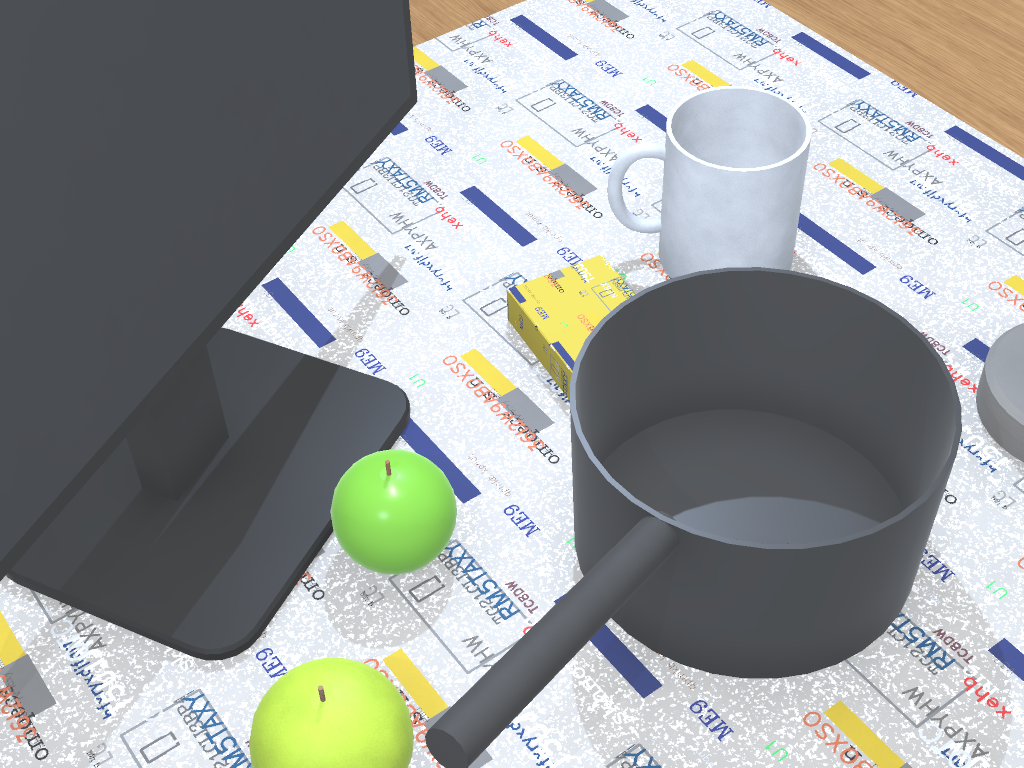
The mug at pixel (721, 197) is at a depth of 35.8 inches.
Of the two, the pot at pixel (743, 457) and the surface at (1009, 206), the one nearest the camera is the pot at pixel (743, 457).
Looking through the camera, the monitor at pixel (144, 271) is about 28.6 inches away.
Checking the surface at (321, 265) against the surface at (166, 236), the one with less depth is the surface at (166, 236).
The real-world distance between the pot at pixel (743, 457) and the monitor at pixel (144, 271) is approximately 14.4 inches.
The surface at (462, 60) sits 46.2 inches from the camera.
